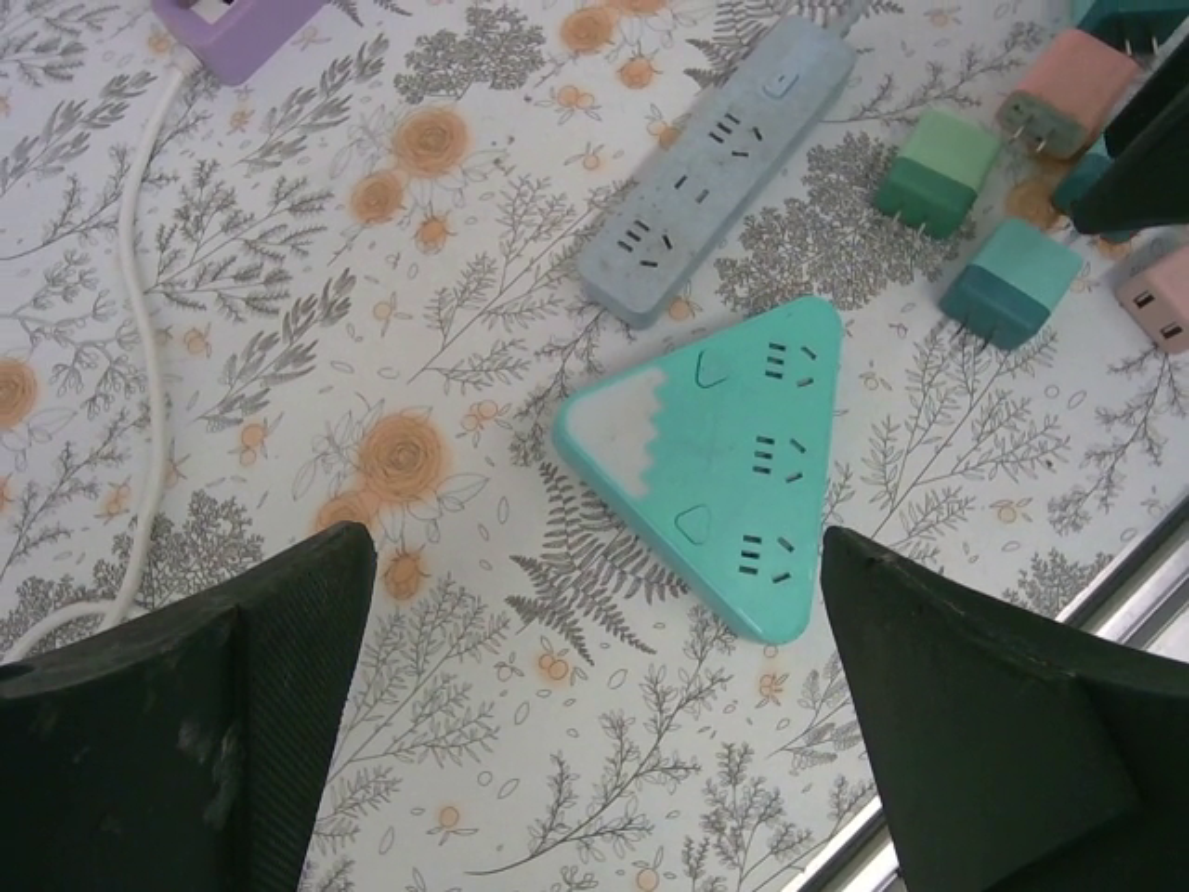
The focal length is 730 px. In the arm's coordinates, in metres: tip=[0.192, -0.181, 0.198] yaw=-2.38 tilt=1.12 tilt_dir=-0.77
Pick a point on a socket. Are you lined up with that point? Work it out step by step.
Socket: pixel (723, 456)
Going straight down, the gripper lands at: (627, 592)
Error right in the picture: about 0.042 m
Error up in the picture: about 0.054 m
Picture right, in the arm's axes = (cos(yaw), sin(yaw)) = (cos(-2.38), sin(-2.38)) = (-0.724, -0.690)
Picture up, in the arm's axes = (-sin(yaw), cos(yaw)) = (0.690, -0.724)
Move = error right * picture right + error up * picture up = 0.042 * (-0.724, -0.690) + 0.054 * (0.690, -0.724) = (0.007, -0.068) m
Target = tip + move = (0.192, -0.181) + (0.007, -0.068) = (0.199, -0.249) m
Distance to move = sqrt(0.007^2 + (-0.068)^2) = 0.068 m
Lined up (within 0.02 m)? 0.068 >= 0.02, so no
